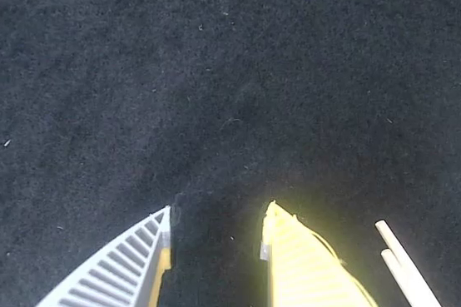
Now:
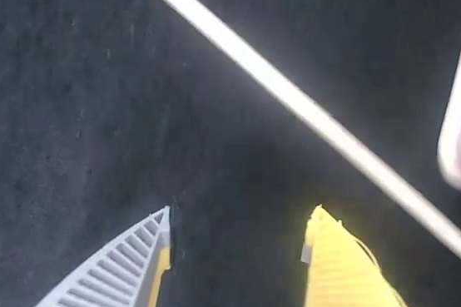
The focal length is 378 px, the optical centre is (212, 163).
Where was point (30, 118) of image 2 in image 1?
[112, 61]
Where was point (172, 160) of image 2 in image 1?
[238, 130]
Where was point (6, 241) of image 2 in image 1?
[46, 180]
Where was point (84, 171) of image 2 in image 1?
[150, 123]
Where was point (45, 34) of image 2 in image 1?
out of view
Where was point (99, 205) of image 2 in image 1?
[156, 160]
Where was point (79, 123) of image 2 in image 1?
[158, 76]
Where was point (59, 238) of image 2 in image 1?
[105, 188]
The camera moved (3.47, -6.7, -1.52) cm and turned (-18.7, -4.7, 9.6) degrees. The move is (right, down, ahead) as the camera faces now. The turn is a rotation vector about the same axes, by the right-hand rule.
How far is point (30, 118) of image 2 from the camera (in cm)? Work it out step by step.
In image 1: (112, 61)
Lens distortion: small
Corrected for the turn = (112, 61) rotated by (18.7, 4.7, -9.6) degrees = (104, -66)
Parallax in y = -66 - 118 = -184 px
Pixels from centre = -66 - 163 = -229 px
Depth = (focal length * move down - pixels from centre * move ahead) / parallax = (378 * (-6.7) - (-229) * (-1.52)) / (-184) = (-2532.6 - 348.08) / (-184) = -2880.68 / (-184) = 15.7 cm
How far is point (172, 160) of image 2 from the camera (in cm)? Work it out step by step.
In image 1: (238, 130)
Lens distortion: small
Corrected for the turn = (238, 130) rotated by (18.7, 4.7, -9.6) degrees = (256, -10)
Parallax in y = -10 - 160 = -170 px
Pixels from centre = -10 - 163 = -173 px
Depth = (focal length * move down - pixels from centre * move ahead) / parallax = (378 * (-6.7) - (-173) * (-1.52)) / (-170) = (-2532.6 - 262.96) / (-170) = -2795.56 / (-170) = 16.4 cm
